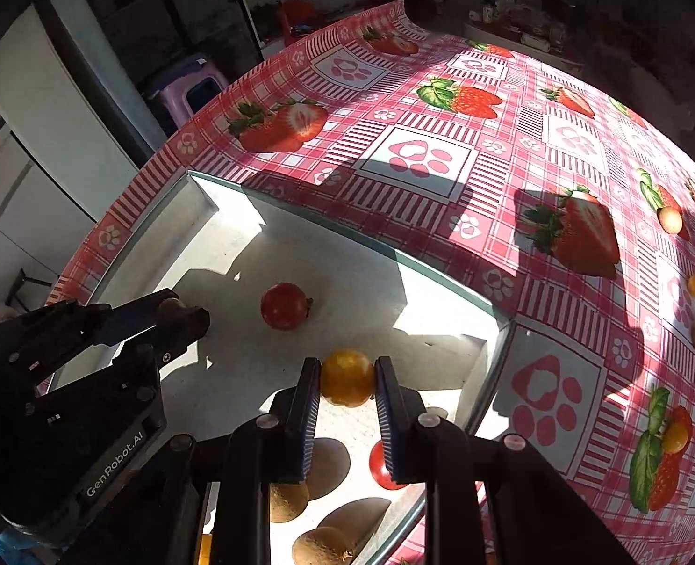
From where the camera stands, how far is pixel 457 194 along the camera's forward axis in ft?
0.552

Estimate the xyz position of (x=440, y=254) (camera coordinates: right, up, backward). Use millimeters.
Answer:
(51, 16, -151)

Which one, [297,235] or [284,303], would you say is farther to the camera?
[297,235]

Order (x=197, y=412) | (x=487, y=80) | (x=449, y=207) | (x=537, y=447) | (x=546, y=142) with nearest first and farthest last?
(x=537, y=447) < (x=197, y=412) < (x=449, y=207) < (x=546, y=142) < (x=487, y=80)

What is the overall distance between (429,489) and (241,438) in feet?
0.162

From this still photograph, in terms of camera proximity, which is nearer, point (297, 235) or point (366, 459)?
point (366, 459)

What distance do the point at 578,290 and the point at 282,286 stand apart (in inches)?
6.47

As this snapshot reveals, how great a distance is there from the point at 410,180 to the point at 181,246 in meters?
0.161

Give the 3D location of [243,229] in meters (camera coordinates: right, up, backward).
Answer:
(-0.065, 0.034, -0.172)

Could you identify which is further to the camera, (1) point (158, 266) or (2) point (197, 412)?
(1) point (158, 266)

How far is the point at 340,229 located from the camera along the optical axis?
0.125 meters

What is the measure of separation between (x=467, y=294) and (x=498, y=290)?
1.85 inches

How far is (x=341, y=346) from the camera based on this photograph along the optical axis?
5.21 inches

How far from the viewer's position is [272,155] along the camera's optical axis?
21.0cm

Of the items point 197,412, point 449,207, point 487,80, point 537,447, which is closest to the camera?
point 537,447

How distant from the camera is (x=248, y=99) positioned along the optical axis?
8.09 inches

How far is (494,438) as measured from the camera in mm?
104

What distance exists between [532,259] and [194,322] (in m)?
0.188

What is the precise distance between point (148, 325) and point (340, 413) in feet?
0.377

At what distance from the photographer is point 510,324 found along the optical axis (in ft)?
0.312

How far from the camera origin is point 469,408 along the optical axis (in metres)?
0.089

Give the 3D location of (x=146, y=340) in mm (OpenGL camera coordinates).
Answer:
(-91, -25, -106)

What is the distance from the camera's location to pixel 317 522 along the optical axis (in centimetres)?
9.5
